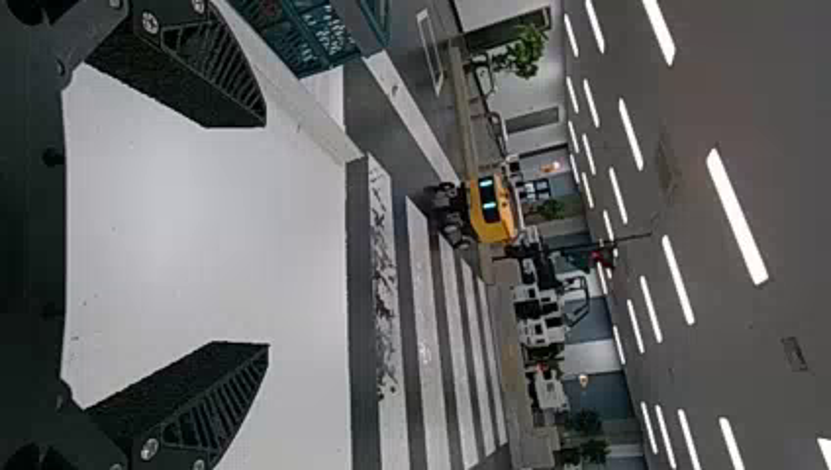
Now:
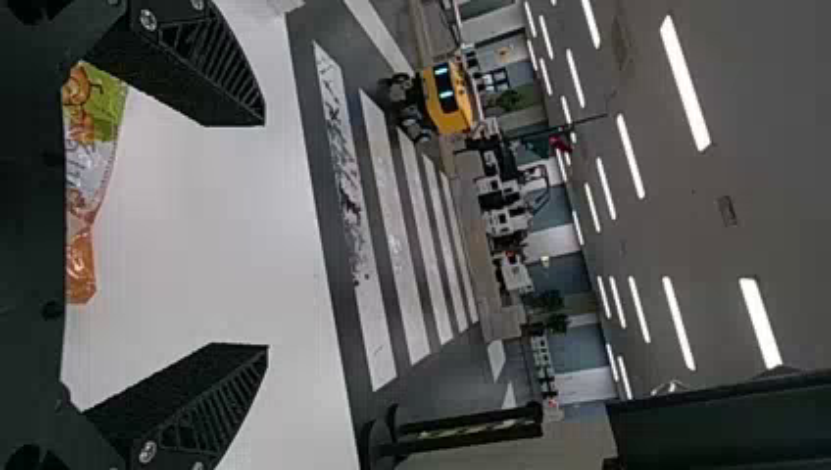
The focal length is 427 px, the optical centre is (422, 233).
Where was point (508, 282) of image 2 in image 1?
[542, 400]
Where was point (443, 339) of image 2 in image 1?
[468, 464]
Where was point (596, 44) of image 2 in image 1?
[639, 166]
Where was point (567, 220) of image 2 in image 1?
[607, 335]
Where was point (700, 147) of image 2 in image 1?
[756, 281]
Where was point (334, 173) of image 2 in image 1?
[371, 278]
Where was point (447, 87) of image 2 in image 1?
[491, 198]
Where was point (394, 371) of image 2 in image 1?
out of view
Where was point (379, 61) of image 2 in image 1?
[427, 169]
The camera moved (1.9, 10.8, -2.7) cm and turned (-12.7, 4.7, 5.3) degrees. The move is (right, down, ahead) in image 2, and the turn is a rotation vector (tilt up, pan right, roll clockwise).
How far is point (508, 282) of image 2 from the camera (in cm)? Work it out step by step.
Match in image 1: (542, 400)
Lens distortion: small
Corrected for the turn = (542, 400) rotated by (12.7, -4.7, -5.3) degrees = (509, 287)
Parallax in y = 287 − 282 = 5 px, too small to triangulate
Depth ≈ 921.6 cm
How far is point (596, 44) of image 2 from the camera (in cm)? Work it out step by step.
Match in image 1: (639, 166)
Lens distortion: small
Corrected for the turn = (639, 166) rotated by (12.7, -4.7, -5.3) degrees = (598, 49)
Parallax in y = 49 − 44 = 5 px, too small to triangulate
Depth ≈ 645.7 cm
